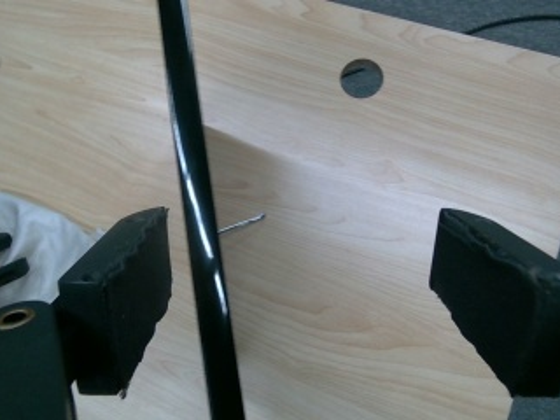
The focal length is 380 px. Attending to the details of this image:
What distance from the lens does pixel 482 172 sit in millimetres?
416

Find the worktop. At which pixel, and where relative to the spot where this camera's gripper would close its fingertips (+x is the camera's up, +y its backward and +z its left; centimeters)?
(391, 175), offset (4.7, -31.4, -11.8)

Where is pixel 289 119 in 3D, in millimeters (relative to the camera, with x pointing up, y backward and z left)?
(107, -451, -11)

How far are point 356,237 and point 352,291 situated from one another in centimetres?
5.9

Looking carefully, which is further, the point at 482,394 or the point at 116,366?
the point at 482,394

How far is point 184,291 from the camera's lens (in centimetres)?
43.3

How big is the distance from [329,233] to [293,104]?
0.16m

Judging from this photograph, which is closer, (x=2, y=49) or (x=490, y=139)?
(x=490, y=139)

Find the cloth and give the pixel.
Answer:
(41,233)

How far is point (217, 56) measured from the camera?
0.47m

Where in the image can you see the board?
[191,200]

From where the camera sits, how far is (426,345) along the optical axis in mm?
395

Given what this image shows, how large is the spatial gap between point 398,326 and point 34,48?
58.7 cm

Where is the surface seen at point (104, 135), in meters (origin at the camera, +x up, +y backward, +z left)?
(0.095, -0.476, 0.224)

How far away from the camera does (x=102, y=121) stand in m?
0.48

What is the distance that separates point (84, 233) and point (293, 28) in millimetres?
360

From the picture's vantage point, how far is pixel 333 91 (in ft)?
1.48

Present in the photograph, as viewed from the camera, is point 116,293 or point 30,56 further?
point 30,56

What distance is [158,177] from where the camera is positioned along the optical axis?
0.46 meters

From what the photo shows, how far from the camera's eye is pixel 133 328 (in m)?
0.08
